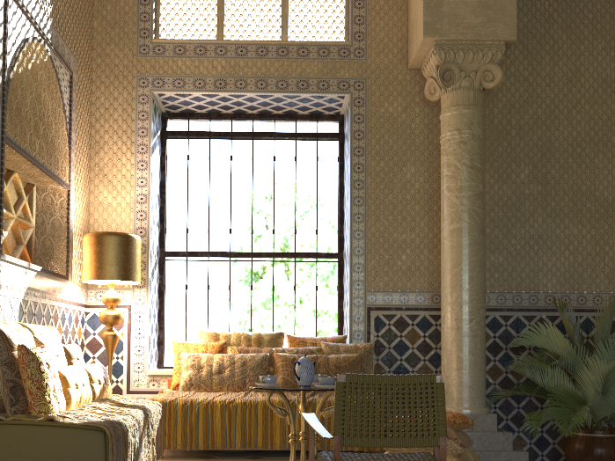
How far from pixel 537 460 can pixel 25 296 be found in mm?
7147

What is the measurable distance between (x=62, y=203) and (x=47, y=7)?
2.29m

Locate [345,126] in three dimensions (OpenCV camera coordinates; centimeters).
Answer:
(57, -156, 1204)

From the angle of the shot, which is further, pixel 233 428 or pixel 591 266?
pixel 591 266

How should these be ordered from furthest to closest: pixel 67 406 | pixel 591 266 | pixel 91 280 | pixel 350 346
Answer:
pixel 591 266
pixel 350 346
pixel 91 280
pixel 67 406

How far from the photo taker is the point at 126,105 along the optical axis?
1119 cm

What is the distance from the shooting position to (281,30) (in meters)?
11.7

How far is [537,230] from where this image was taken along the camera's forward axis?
11.2 m

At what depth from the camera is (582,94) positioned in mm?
11495

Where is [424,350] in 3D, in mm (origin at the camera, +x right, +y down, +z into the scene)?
(1640, 1682, 10842)

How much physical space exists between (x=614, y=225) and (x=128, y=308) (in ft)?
22.9

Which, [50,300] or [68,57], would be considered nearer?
[50,300]

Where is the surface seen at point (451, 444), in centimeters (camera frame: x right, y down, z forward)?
(155, 229, 821)

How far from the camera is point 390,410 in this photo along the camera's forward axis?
14.4ft

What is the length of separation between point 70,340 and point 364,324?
397cm

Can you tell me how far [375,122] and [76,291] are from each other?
15.6 ft

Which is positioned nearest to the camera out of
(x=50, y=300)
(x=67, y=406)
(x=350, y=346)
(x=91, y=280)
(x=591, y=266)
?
(x=67, y=406)

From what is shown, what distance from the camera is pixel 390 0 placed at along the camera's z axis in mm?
11584

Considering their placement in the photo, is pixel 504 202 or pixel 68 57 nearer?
pixel 68 57

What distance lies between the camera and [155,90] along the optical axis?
11235 millimetres

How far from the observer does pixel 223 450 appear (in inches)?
367

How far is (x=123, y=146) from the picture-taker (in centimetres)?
1110

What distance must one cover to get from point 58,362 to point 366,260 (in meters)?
4.99
